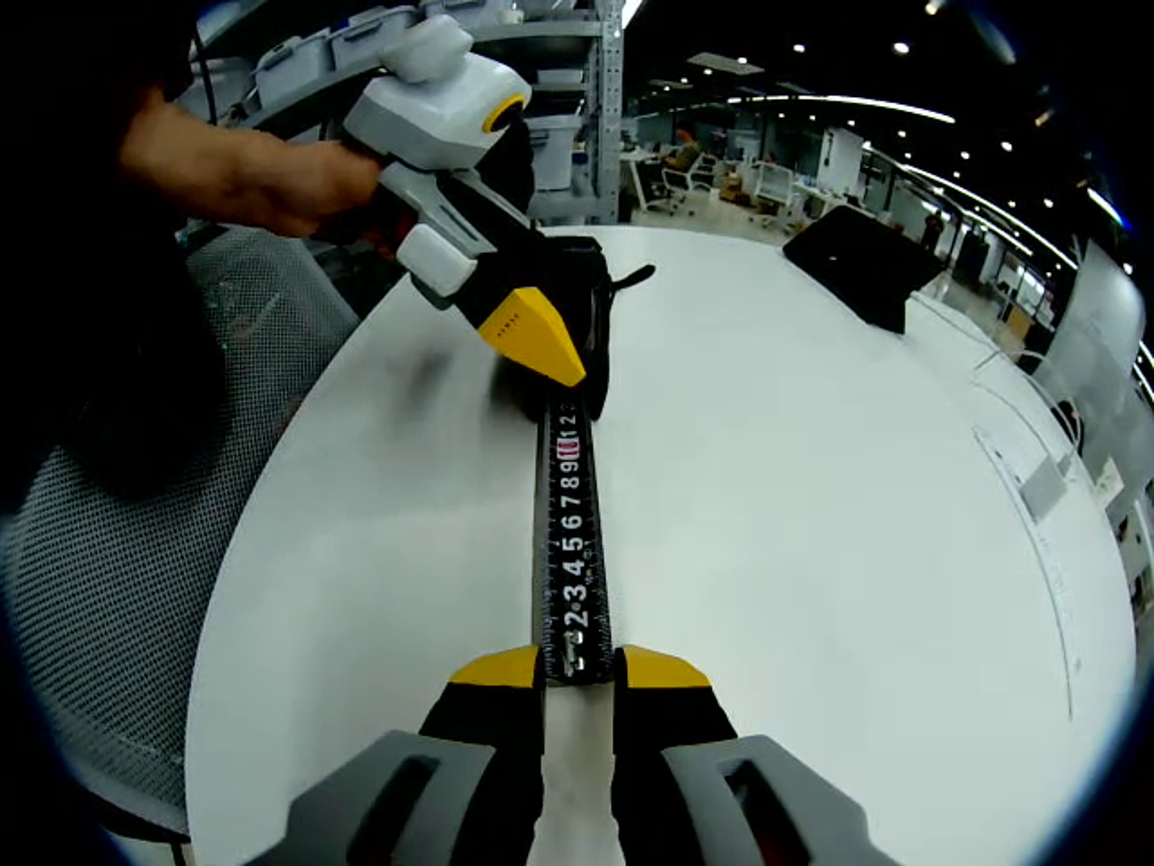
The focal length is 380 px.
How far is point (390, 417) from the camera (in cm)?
21.3
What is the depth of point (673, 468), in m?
0.187
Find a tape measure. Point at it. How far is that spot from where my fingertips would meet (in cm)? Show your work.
Where the fingertips would meet: at (593, 633), depth: about 12.5 cm
Tape measure: at (574, 639), depth: about 11.2 cm
Forward = object depth - fingertip depth = 11.2 - 12.5 = -1.3 cm
Right of the fingertips: about -0.6 cm
Down from the fingertips: about -0.4 cm
Distance = sqrt(forward^2 + right^2 + down^2) = sqrt((-1.3)^2 + (-0.6)^2 + (-0.4)^2) = 1.5 cm
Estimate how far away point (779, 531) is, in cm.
16.3
